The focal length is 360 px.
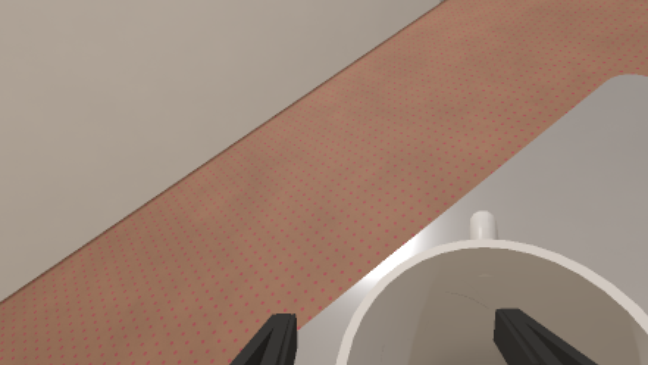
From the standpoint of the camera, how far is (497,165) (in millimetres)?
257

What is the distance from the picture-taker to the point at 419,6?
27.71 inches

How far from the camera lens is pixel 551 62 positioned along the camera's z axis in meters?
0.320

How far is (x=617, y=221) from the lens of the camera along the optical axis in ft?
0.646

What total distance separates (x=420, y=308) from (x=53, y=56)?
0.492 metres

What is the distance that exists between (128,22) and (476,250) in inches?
19.59

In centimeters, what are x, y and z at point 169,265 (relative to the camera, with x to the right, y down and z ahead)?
(-12.1, 6.7, 30.4)

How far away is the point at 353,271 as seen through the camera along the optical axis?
23.8cm

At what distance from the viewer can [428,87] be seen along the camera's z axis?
35.8cm

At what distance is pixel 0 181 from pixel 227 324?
0.388 meters

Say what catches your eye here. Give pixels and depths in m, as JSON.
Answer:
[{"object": "mug", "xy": [451, 361], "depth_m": 0.164}]

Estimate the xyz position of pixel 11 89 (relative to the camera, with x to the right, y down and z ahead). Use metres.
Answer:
(-0.338, -0.102, 0.428)

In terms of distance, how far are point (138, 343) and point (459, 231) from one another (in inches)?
8.94

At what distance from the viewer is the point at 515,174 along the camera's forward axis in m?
0.246

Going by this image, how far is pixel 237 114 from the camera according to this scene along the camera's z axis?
584mm
